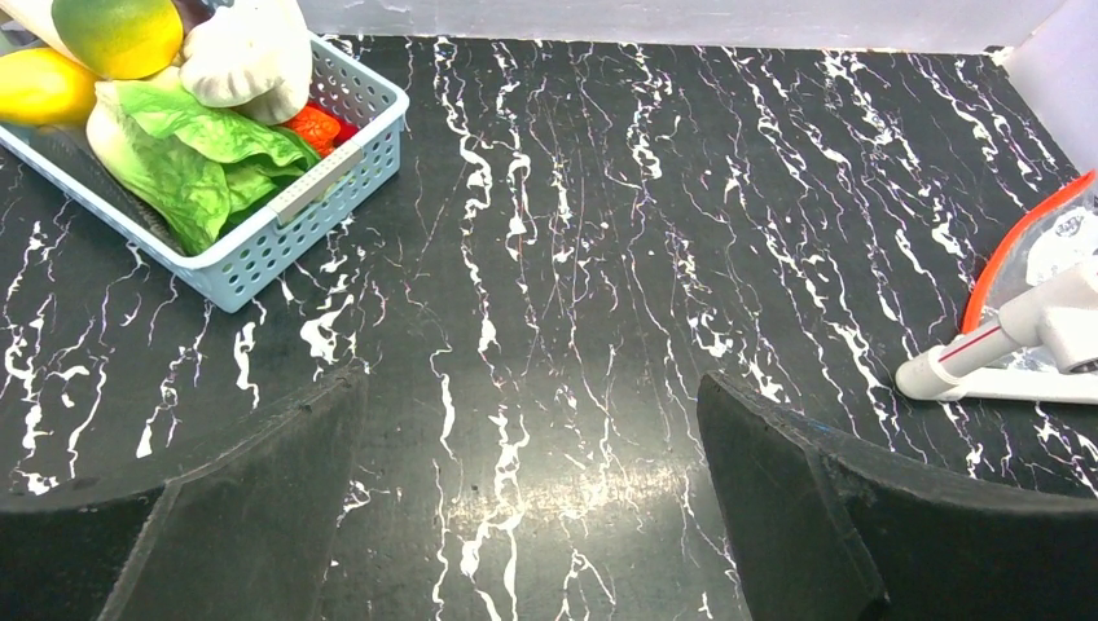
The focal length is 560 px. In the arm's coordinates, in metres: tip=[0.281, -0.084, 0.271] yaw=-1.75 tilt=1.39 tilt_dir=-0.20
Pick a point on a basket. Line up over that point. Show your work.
Basket: at (304, 194)
Where the gripper would land: (473, 530)
Error right in the image ~ -0.134 m
Error up in the image ~ 0.205 m
Image right, in the arm's axes = (cos(yaw), sin(yaw)) = (cos(-1.75), sin(-1.75)) = (-0.178, -0.984)
Image up, in the arm's axes = (-sin(yaw), cos(yaw)) = (0.984, -0.178)
Move = error right * image right + error up * image up = -0.134 * (-0.178, -0.984) + 0.205 * (0.984, -0.178) = (0.226, 0.095) m
Target = tip + move = (0.281, -0.084) + (0.226, 0.095) = (0.507, 0.011) m
Distance to move = sqrt(0.226**2 + 0.095**2) = 0.245 m
Lined up to begin with (within 0.02 m)? 0.245 >= 0.02, so no
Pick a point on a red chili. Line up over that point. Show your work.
Red chili: at (315, 126)
Where the gripper would land: (473, 530)
Error right in the image ~ -0.150 m
Error up in the image ~ 0.298 m
Image right, in the arm's axes = (cos(yaw), sin(yaw)) = (cos(-1.75), sin(-1.75)) = (-0.178, -0.984)
Image up, in the arm's axes = (-sin(yaw), cos(yaw)) = (0.984, -0.178)
Move = error right * image right + error up * image up = -0.150 * (-0.178, -0.984) + 0.298 * (0.984, -0.178) = (0.320, 0.095) m
Target = tip + move = (0.281, -0.084) + (0.320, 0.095) = (0.601, 0.011) m
Distance to move = sqrt(0.320**2 + 0.095**2) = 0.334 m
Lined up to begin with (within 0.02 m)? 0.334 >= 0.02, so no
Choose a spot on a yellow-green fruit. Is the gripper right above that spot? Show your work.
Yellow-green fruit: at (117, 32)
Where the gripper would land: (473, 530)
Error right in the image ~ -0.265 m
Error up in the image ~ 0.289 m
Image right, in the arm's axes = (cos(yaw), sin(yaw)) = (cos(-1.75), sin(-1.75)) = (-0.178, -0.984)
Image up, in the arm's axes = (-sin(yaw), cos(yaw)) = (0.984, -0.178)
Move = error right * image right + error up * image up = -0.265 * (-0.178, -0.984) + 0.289 * (0.984, -0.178) = (0.332, 0.209) m
Target = tip + move = (0.281, -0.084) + (0.332, 0.209) = (0.613, 0.125) m
Distance to move = sqrt(0.332**2 + 0.209**2) = 0.392 m
Lined up (within 0.02 m)? 0.392 >= 0.02, so no
